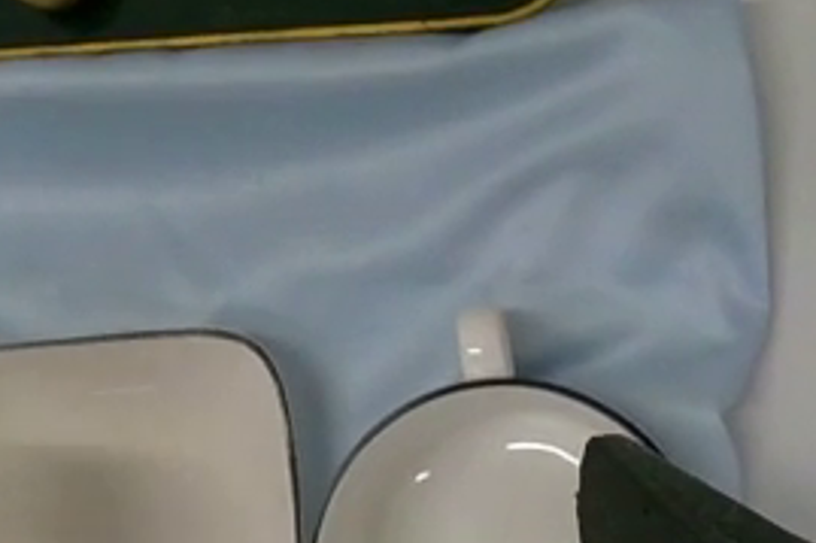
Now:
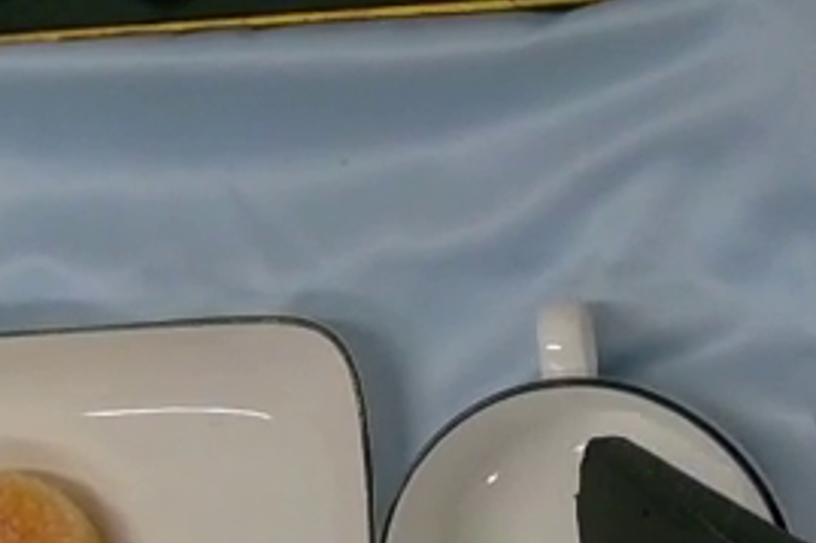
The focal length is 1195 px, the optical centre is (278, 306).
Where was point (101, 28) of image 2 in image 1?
[18, 50]
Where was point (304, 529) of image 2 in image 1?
[231, 539]
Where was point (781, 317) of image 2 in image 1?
[682, 319]
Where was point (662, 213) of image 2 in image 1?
[570, 224]
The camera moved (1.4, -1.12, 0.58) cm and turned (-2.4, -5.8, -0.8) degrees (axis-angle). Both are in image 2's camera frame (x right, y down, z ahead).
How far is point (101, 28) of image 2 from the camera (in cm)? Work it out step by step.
In image 1: (18, 50)
Lens distortion: small
With the camera's turn undone = (18, 50) rotated by (2.4, 5.8, 0.8) degrees = (144, -1)
Disparity in x = 144 - 101 = 43 px
Pixels from centre = 144 - 278 = -134 px
Depth = (focal length * move right - pixels from centre * move ahead) / disparity = (1195 * 1.4 - (-134) * 0.58) / 43 = (1673 - (-77.72)) / 43 = 1750.72 / 43 = 40.7 cm
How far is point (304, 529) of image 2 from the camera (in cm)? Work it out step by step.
In image 1: (231, 539)
Lens distortion: small
With the camera's turn undone = (231, 539) rotated by (2.4, 5.8, 0.8) degrees = (349, 488)
Disparity in x = 349 - 304 = 45 px
Pixels from centre = 349 - 278 = 71 px
Depth = (focal length * move right - pixels from centre * move ahead) / disparity = (1195 * 1.4 - 71 * 0.58) / 45 = (1673 - 41.18) / 45 = 1631.82 / 45 = 36.3 cm
